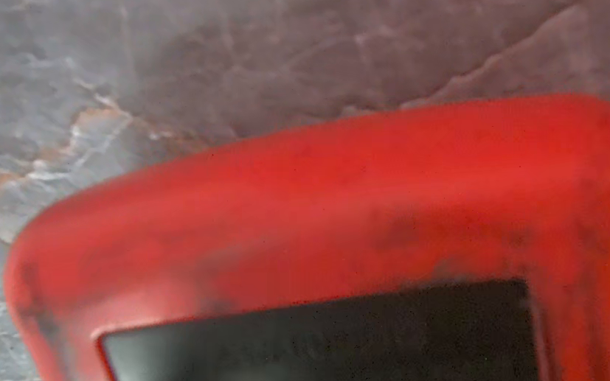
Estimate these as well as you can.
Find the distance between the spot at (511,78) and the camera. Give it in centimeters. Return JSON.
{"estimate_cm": 7.8}

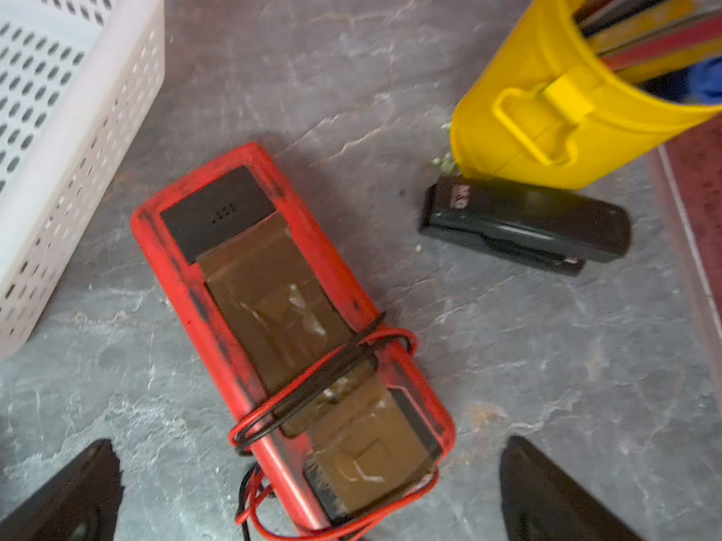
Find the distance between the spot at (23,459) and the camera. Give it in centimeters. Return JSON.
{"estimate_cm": 19.5}

